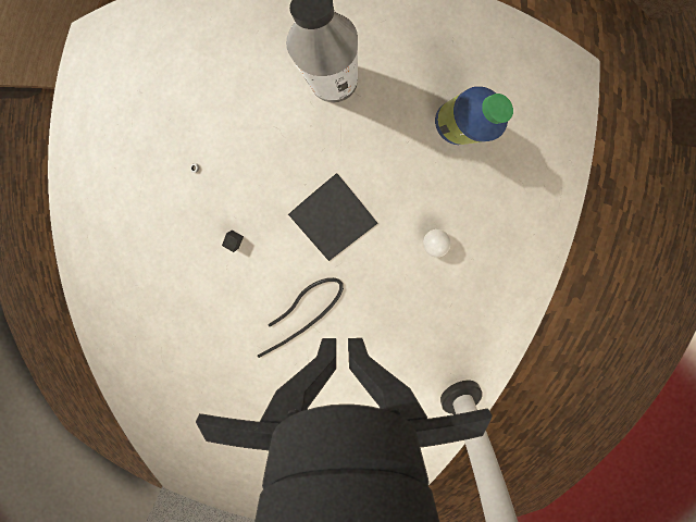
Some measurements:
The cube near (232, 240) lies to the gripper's left.
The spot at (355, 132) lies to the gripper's right.
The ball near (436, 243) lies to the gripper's right.
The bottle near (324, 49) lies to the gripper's left.
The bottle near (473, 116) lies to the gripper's right.
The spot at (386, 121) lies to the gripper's right.
